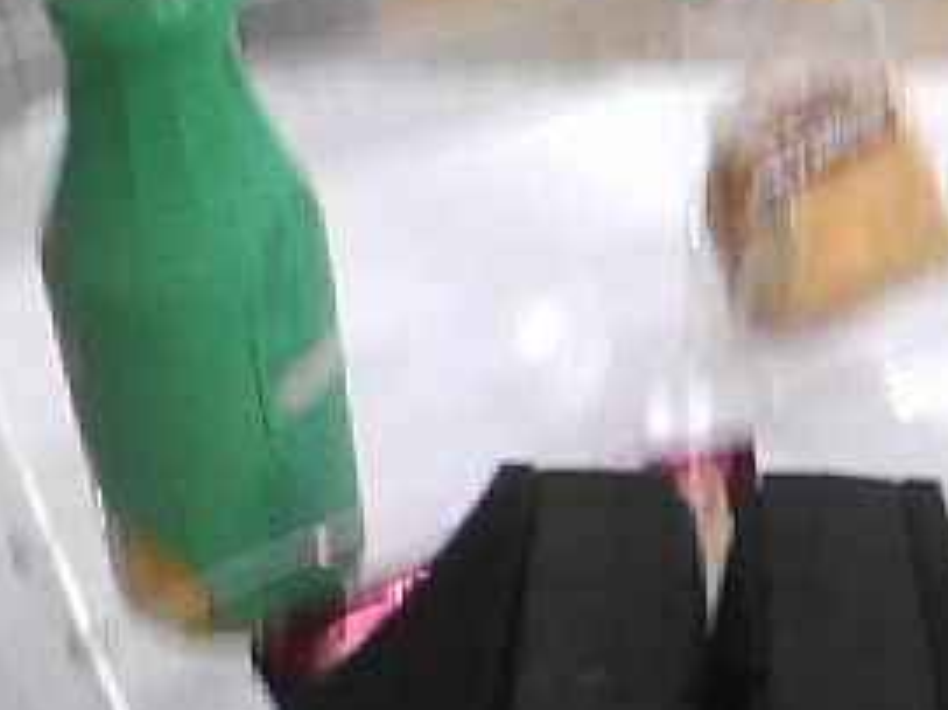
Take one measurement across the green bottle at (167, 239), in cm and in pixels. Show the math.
True span ≈ 6.2 cm
Edge pixels: (42, 265), (317, 210)
Apparent span = √((317 − 42)² + (265 − 210)²) = 280 px
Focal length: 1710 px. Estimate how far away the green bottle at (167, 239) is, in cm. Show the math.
Distance = focal length × true span ÷ apparent span = 1710 × 6.2 ÷ 280 = 37.9 cm
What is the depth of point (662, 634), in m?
0.09
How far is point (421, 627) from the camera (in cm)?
9.1
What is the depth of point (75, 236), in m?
0.39
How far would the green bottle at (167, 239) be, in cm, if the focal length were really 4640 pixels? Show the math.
Distance = focal length × true span ÷ apparent span = 4640 × 6.2 ÷ 280 = 102.7 cm
